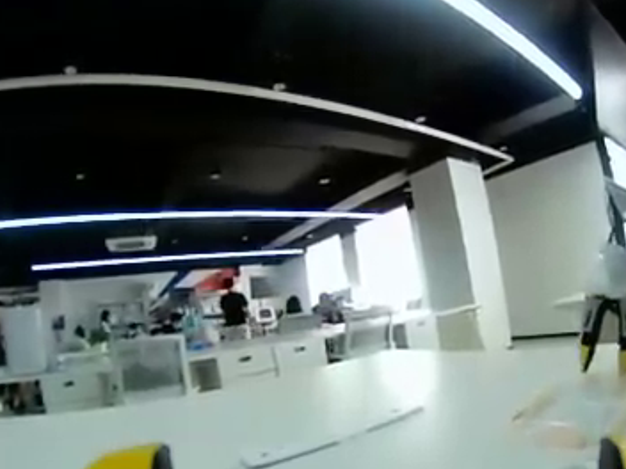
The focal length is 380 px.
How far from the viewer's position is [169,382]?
2.14m

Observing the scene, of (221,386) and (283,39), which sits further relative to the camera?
(283,39)

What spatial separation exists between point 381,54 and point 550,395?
10.905 ft

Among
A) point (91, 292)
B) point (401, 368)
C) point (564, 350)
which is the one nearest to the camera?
point (564, 350)

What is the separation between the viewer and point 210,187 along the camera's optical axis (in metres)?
5.60

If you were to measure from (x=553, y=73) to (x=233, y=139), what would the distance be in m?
3.29

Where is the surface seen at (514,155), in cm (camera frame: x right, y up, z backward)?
(305.2, 130.5, -504.5)

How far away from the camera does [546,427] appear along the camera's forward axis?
0.35 m

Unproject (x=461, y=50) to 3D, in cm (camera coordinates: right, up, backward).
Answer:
(132.6, 181.1, -304.3)

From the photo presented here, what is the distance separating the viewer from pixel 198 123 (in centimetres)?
368.4

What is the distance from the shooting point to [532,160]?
5057 mm

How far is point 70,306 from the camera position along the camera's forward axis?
594.7cm

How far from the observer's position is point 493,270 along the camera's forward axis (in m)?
4.54

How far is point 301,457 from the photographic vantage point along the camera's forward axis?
16.92 inches

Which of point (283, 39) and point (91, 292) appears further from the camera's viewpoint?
point (91, 292)

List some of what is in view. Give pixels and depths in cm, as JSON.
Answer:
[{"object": "faintly visible box", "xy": [571, 421], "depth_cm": 33.4}]

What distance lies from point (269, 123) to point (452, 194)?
2547mm

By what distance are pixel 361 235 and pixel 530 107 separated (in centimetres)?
359.4
